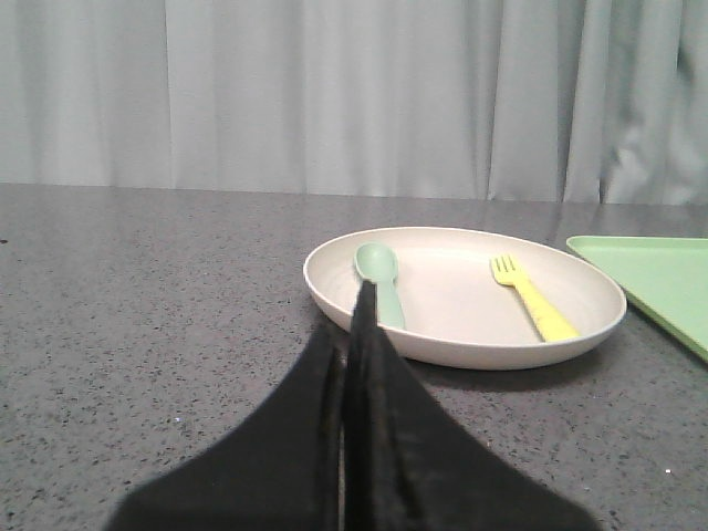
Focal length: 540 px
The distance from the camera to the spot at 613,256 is 55 centimeters.
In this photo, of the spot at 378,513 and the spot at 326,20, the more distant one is the spot at 326,20.
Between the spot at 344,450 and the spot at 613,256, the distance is 52 centimeters.
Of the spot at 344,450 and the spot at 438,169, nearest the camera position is the spot at 344,450.
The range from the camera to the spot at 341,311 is 34 centimeters.
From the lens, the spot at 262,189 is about 77 centimeters away.
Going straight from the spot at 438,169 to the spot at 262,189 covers 25 centimeters.
